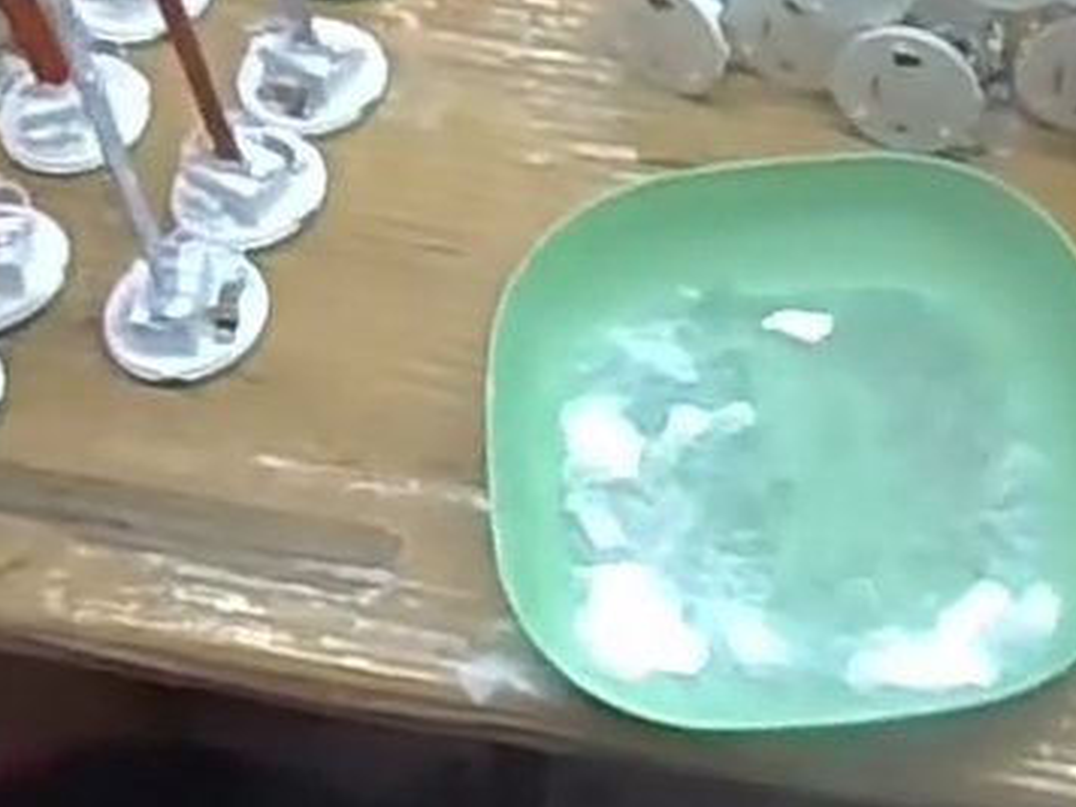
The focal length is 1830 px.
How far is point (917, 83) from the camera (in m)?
0.470
